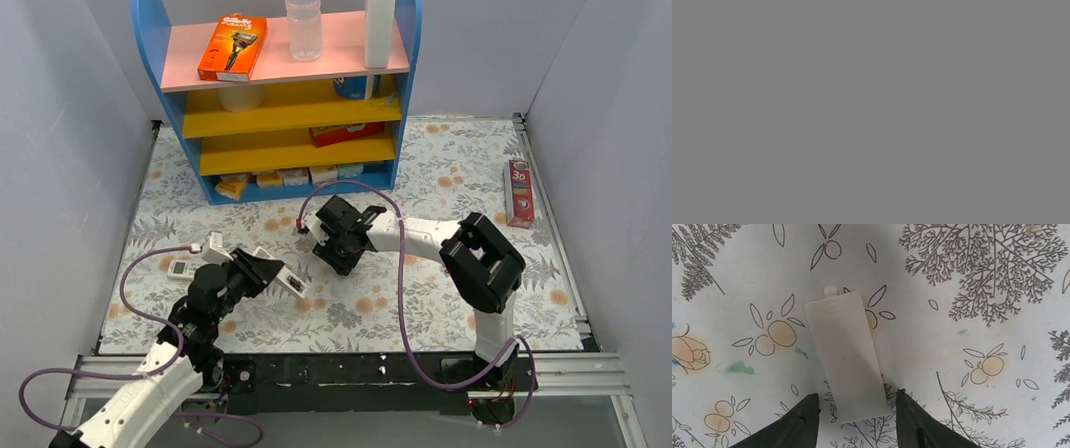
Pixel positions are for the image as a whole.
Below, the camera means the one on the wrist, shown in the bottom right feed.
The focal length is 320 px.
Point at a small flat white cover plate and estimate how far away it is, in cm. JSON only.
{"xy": [845, 358], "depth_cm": 14.1}
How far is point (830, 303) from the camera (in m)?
0.131
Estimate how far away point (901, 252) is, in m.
0.122
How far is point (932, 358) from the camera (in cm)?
14.1
